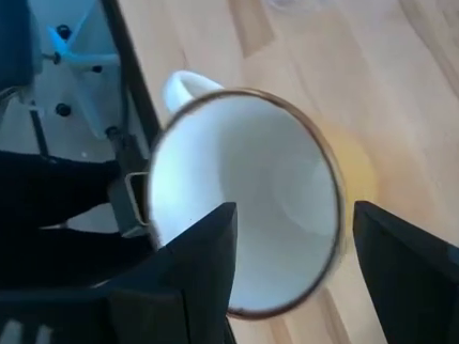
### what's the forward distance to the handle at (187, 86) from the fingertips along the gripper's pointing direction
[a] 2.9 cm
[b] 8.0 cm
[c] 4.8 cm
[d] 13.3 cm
b

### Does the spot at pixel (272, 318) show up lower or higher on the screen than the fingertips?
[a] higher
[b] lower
b

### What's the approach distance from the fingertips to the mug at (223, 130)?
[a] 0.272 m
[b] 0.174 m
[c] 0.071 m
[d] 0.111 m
c

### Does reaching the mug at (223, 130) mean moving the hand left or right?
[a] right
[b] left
b

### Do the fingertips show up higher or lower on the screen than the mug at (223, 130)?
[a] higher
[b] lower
b

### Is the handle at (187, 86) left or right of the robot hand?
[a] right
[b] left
b

